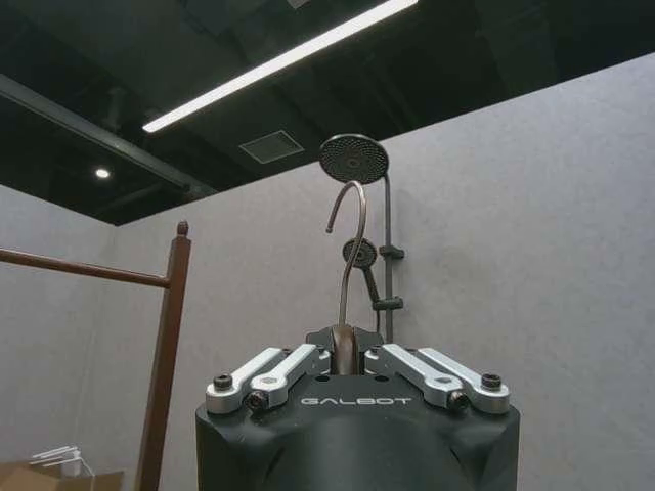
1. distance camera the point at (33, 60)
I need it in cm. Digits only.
333
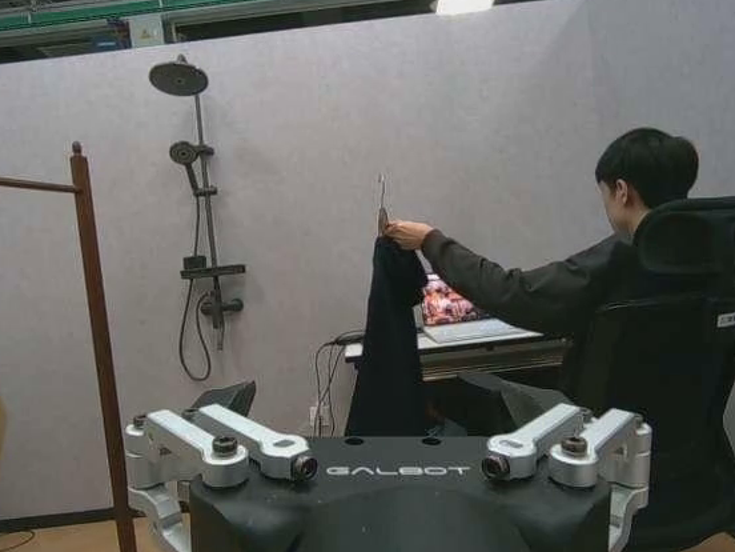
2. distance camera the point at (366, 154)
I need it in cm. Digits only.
235
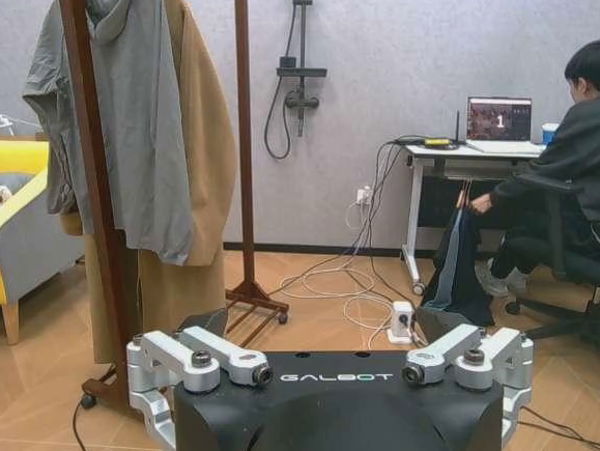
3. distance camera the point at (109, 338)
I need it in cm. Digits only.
122
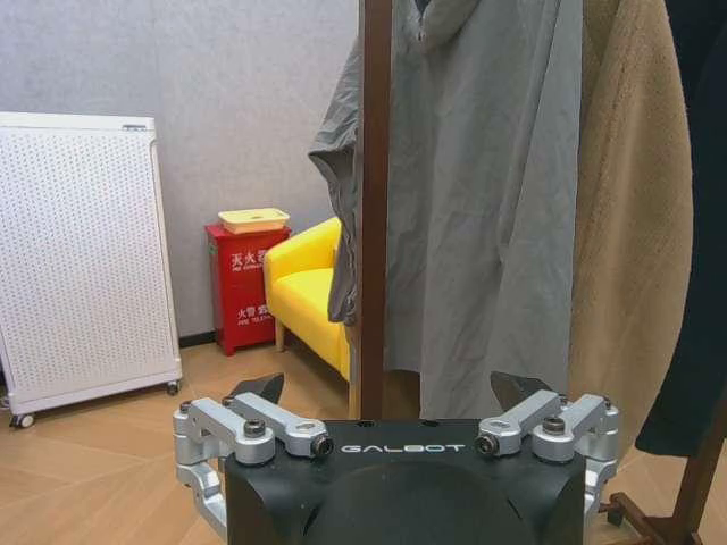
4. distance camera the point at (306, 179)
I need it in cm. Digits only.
229
